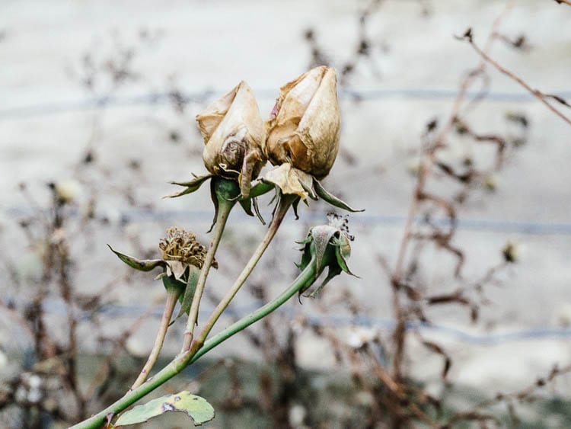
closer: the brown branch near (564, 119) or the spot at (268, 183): the spot at (268, 183)
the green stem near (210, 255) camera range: 0.417 m
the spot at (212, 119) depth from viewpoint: 0.442 m
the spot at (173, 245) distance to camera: 0.440 m
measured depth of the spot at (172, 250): 0.441 m
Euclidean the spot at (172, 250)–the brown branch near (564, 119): 0.212 m
